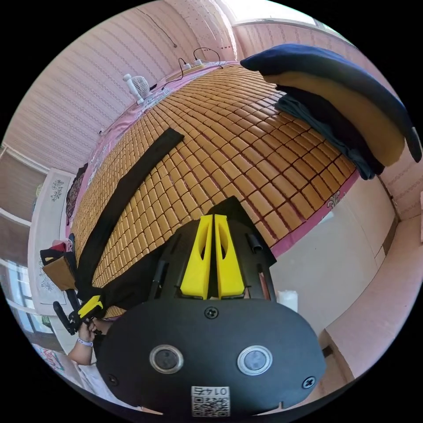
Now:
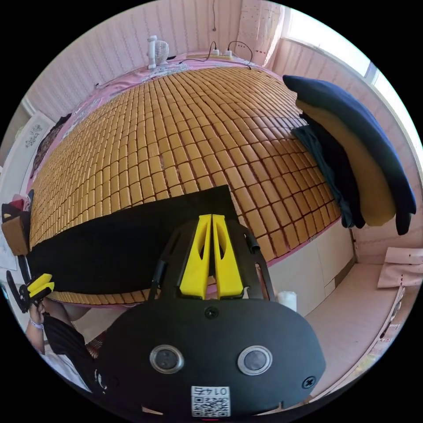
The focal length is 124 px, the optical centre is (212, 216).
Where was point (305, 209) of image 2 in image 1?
[310, 173]
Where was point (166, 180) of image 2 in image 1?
[177, 192]
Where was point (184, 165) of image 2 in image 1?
[188, 175]
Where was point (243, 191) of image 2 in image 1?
[241, 178]
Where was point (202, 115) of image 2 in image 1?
[192, 129]
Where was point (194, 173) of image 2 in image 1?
[197, 179]
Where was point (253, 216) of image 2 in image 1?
[255, 197]
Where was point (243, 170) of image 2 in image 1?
[237, 160]
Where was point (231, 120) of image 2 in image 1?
[216, 122]
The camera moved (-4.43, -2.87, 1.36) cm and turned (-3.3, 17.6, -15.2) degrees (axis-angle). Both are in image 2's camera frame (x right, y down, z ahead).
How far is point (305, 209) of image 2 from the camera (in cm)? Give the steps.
Same point in image 1: (310, 173)
Lens distortion: too large to triangulate
Depth by eye ≈ 17.8 cm
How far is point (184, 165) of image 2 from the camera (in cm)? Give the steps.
Same point in image 1: (188, 175)
Lens distortion: small
With the camera's turn undone = (188, 175) rotated by (3.3, -17.6, 15.2) degrees = (159, 151)
Parallax in x = 159 - 184 = -25 px
Pixels from centre = 159 - 212 = -53 px
Depth = (focal length * move right - pixels from centre * move ahead) / parallax = (124 * (-4.43) - (-53) * 1.36) / (-25) = (-549.32 - (-72.08)) / (-25) = -477.24 / (-25) = 19.1 cm
